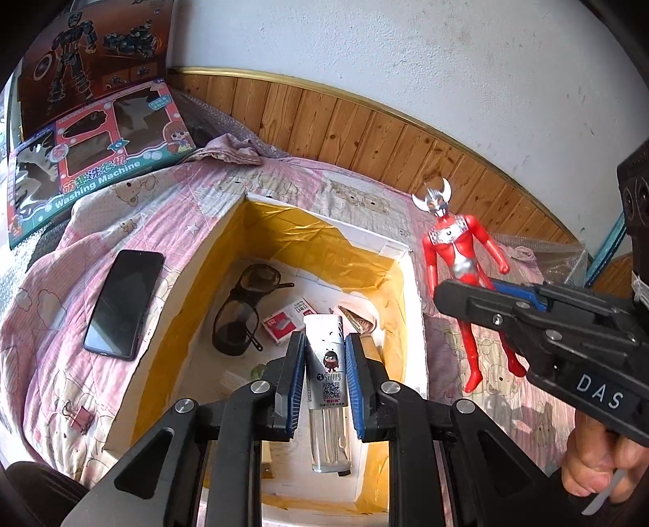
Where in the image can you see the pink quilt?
(53, 324)

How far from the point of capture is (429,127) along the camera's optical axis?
530 millimetres

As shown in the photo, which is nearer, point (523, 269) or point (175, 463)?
point (175, 463)

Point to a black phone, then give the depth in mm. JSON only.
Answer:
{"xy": [122, 304], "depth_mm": 252}

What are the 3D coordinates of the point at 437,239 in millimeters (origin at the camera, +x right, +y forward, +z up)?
(59, 120, 18)

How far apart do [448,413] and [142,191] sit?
0.545 m

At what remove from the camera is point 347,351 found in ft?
0.370

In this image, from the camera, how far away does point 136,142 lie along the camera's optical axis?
1.198ft

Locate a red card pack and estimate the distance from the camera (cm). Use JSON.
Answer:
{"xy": [288, 320], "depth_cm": 30.9}

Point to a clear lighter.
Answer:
[327,389]

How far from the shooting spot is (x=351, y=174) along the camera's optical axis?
646 mm

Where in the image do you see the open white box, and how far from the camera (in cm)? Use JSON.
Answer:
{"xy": [400, 292], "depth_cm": 30.0}

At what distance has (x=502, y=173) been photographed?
56.7 centimetres

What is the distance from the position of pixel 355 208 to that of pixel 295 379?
527 mm

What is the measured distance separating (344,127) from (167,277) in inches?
21.31

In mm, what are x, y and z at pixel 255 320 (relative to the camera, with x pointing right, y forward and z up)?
(-83, 288, -55)

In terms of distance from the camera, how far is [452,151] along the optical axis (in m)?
0.560

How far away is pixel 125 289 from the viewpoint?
0.873 ft

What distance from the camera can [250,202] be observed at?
28.9 centimetres

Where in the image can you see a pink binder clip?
[81,418]

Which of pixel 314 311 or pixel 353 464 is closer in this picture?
pixel 353 464

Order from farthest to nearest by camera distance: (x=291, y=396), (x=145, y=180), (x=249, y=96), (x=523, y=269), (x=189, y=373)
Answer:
(x=523, y=269) → (x=249, y=96) → (x=145, y=180) → (x=189, y=373) → (x=291, y=396)

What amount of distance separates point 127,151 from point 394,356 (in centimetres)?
60.8
